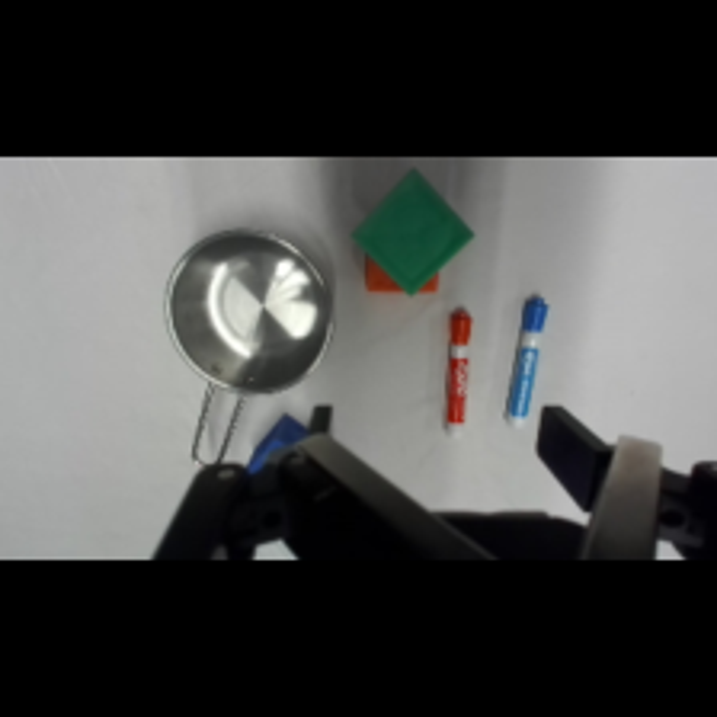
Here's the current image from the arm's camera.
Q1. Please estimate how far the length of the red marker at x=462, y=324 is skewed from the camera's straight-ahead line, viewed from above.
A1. Approx. 1 degree

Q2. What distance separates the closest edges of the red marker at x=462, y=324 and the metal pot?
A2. Approx. 4.3 inches

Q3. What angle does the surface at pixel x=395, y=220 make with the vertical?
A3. Approx. 78 degrees

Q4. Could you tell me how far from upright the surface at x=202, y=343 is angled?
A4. Approx. 17 degrees

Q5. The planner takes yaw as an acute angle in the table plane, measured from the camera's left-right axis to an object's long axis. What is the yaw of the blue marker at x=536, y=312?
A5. Approx. 85 degrees

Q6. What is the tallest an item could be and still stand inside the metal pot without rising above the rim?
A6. Approx. 1.8 inches

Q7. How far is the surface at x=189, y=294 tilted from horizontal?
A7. Approx. 69 degrees

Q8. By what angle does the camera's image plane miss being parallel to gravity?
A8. Approx. 74 degrees

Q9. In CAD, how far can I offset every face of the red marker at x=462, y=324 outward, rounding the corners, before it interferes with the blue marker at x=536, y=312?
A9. Approx. 1.6 inches

